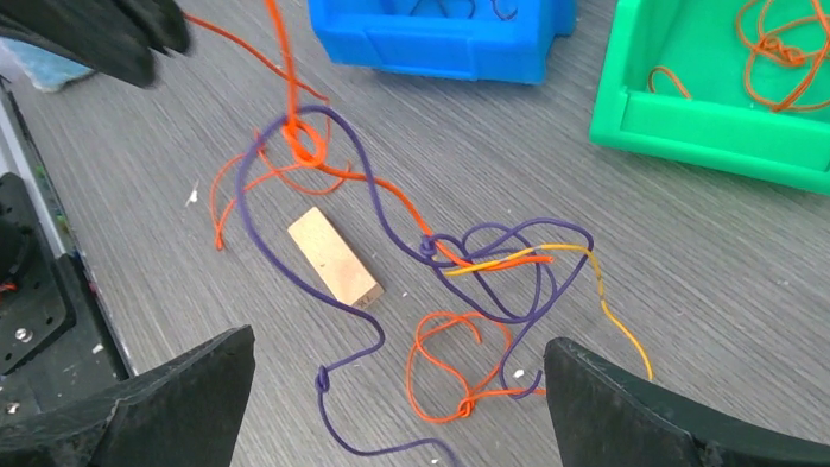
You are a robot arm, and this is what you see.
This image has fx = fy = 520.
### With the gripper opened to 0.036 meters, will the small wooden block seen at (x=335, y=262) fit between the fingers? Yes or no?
yes

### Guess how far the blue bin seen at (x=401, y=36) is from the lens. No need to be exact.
0.31 meters

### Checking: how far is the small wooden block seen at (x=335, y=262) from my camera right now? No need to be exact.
0.31 meters

